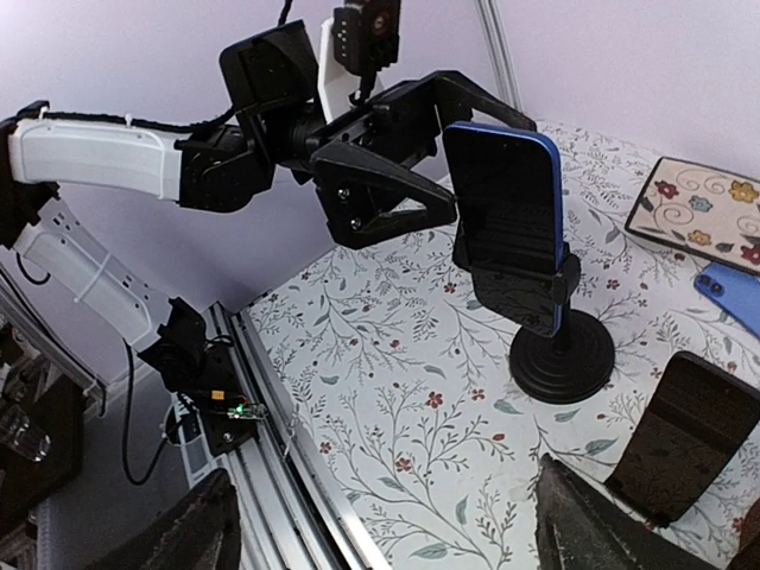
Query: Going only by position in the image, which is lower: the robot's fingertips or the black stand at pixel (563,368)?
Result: The robot's fingertips
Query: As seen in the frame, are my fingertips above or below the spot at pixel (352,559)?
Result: Above
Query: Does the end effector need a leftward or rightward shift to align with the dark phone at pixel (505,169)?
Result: Right
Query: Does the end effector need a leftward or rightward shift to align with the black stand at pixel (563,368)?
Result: Right
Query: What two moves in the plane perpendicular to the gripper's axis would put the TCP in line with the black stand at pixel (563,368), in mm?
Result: Right 177 millimetres and down 143 millimetres
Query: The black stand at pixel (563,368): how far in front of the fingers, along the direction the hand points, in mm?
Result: 230 millimetres
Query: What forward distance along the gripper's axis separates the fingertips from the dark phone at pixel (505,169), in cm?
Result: 13.9 centimetres
